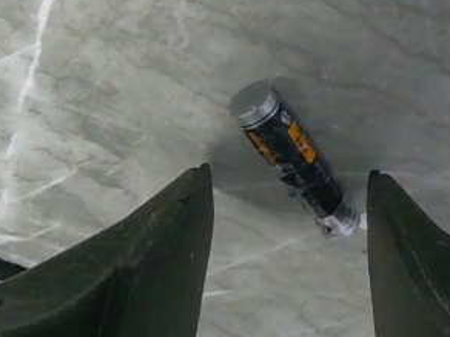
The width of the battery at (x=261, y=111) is 11 mm.
